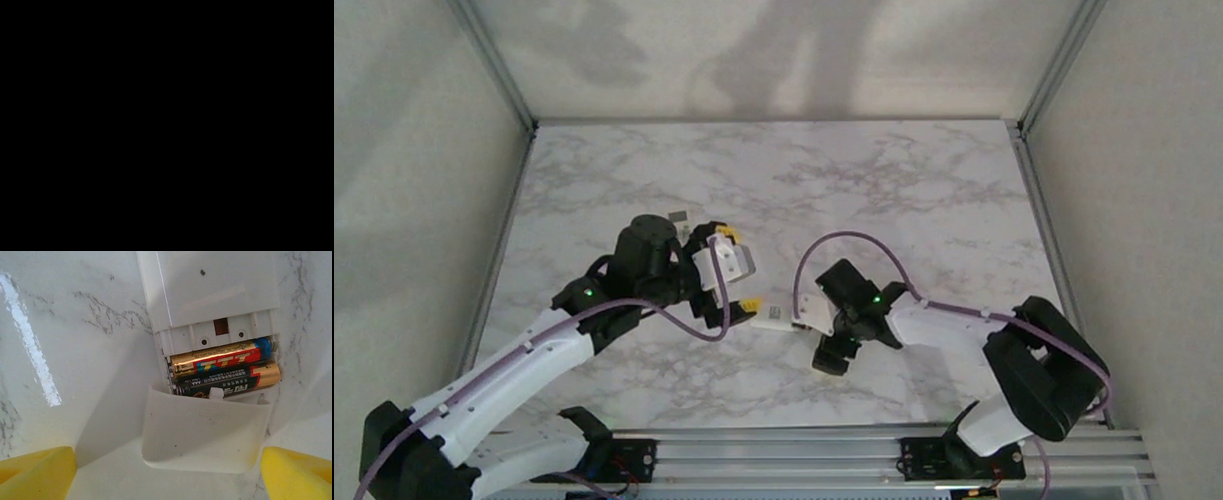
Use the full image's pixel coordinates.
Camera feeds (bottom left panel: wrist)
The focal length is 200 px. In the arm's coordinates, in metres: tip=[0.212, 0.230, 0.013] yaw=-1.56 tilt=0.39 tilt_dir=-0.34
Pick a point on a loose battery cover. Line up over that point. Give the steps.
Loose battery cover: at (205, 430)
Going straight down, the gripper lands at: (166, 456)
Offset right in the picture ~ 0.013 m
Offset up in the picture ~ 0.016 m
Picture right, in the arm's axes = (cos(yaw), sin(yaw)) = (cos(-1.56), sin(-1.56)) = (0.011, -1.000)
Picture up, in the arm's axes = (-sin(yaw), cos(yaw)) = (1.000, 0.011)
Move = offset right * picture right + offset up * picture up = 0.013 * (0.011, -1.000) + 0.016 * (1.000, 0.011) = (0.016, -0.013) m
Goal = tip + move = (0.212, 0.230) + (0.016, -0.013) = (0.228, 0.217) m
Length of the move = sqrt(0.016**2 + (-0.013)**2) = 0.021 m
Lined up before moving (within 0.02 m)? 0.021 >= 0.02, so no
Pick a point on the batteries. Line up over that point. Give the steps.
Batteries: at (223, 362)
Going straight down, the gripper lands at: (166, 456)
Offset right in the picture ~ 0.022 m
Offset up in the picture ~ 0.042 m
Picture right, in the arm's axes = (cos(yaw), sin(yaw)) = (cos(-1.56), sin(-1.56)) = (0.011, -1.000)
Picture up, in the arm's axes = (-sin(yaw), cos(yaw)) = (1.000, 0.011)
Move = offset right * picture right + offset up * picture up = 0.022 * (0.011, -1.000) + 0.042 * (1.000, 0.011) = (0.042, -0.022) m
Goal = tip + move = (0.212, 0.230) + (0.042, -0.022) = (0.254, 0.208) m
Length of the move = sqrt(0.042**2 + (-0.022)**2) = 0.047 m
Lined up before moving (within 0.02 m)? 0.047 >= 0.02, so no
